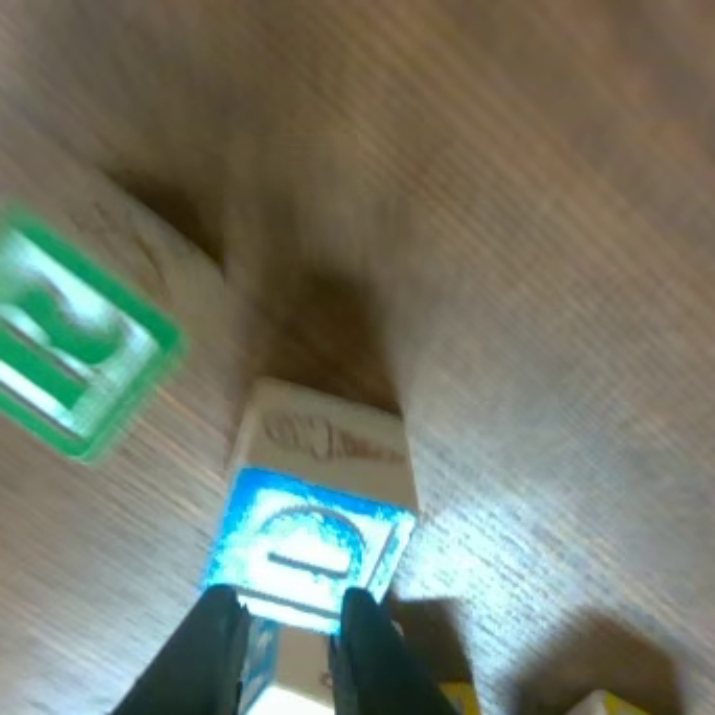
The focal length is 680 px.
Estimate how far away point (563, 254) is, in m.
0.12
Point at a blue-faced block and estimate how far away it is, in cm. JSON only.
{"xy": [312, 540], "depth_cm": 10.9}
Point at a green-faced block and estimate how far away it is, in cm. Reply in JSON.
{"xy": [55, 343], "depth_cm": 9.8}
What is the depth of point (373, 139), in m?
0.11
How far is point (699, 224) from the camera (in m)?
0.12
